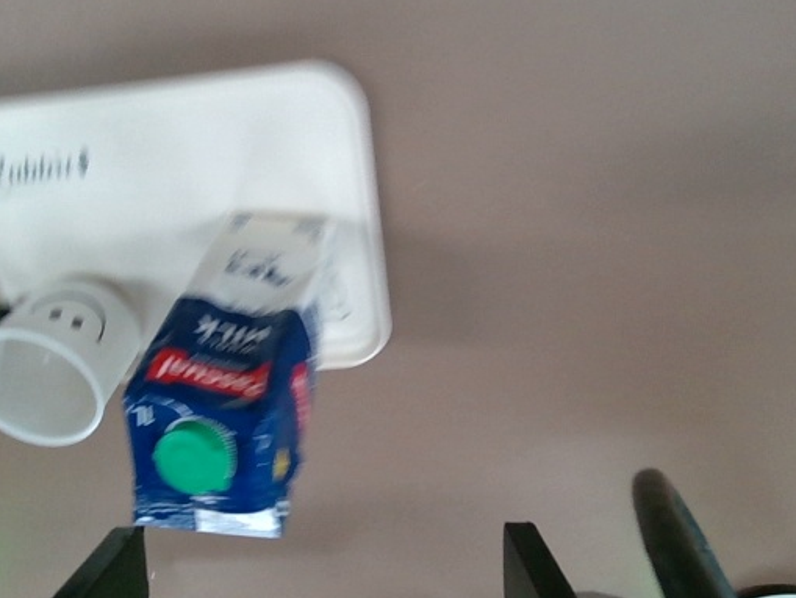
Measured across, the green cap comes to 3.5cm.
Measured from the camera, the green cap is 26.0cm away.
